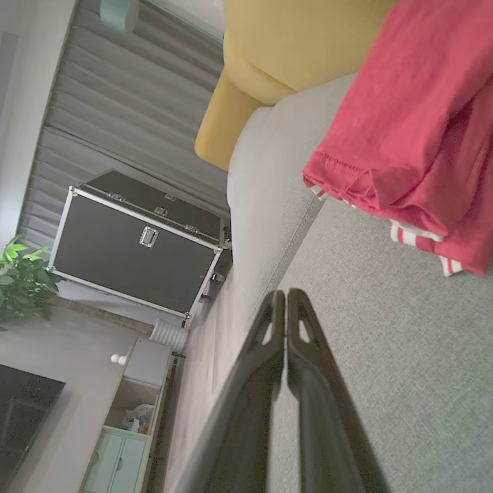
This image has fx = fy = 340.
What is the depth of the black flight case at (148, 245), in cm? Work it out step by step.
Actual span: about 115.9 cm
Edge pixels: (63, 214), (212, 269)
Span in pixels = sqrt((212 - 63)^2 + (269 - 214)^2) = 159 px
Distance from the camera = focal length * actual span / span in pixels = 340 * 115.9 / 159 = 247.8 cm
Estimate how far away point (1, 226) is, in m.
3.457
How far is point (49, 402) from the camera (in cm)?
244.4
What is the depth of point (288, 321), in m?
0.089
